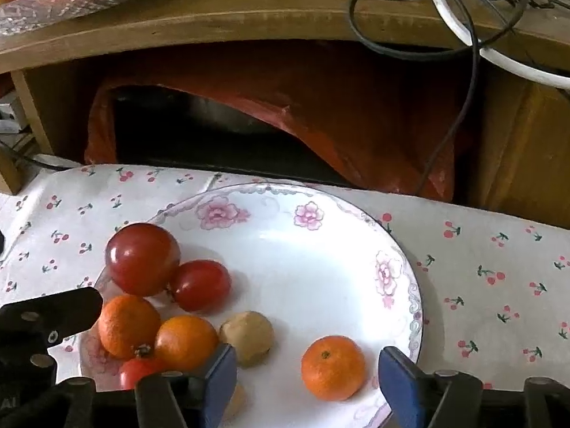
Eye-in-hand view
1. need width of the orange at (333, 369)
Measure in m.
0.030 m
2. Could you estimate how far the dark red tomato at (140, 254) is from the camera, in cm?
21.6 cm
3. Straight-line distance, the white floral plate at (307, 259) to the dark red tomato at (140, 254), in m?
0.098 m
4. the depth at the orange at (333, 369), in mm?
191 mm
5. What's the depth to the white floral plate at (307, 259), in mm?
257 mm
